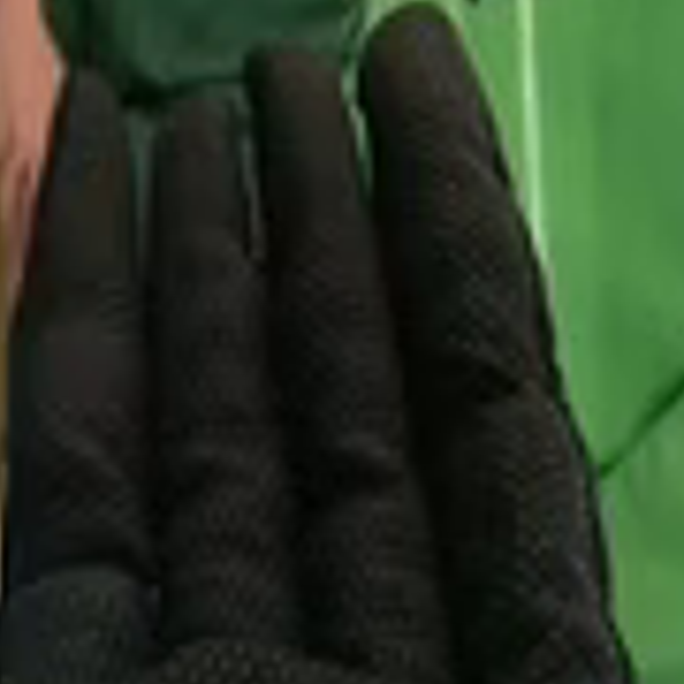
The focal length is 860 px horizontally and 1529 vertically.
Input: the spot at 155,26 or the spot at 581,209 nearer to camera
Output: the spot at 155,26
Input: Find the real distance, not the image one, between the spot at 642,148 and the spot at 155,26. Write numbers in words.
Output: three feet
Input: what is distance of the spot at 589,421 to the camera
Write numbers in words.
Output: five feet
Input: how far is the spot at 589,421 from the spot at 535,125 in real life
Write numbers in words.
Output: one foot
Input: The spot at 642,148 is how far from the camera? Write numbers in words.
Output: five feet
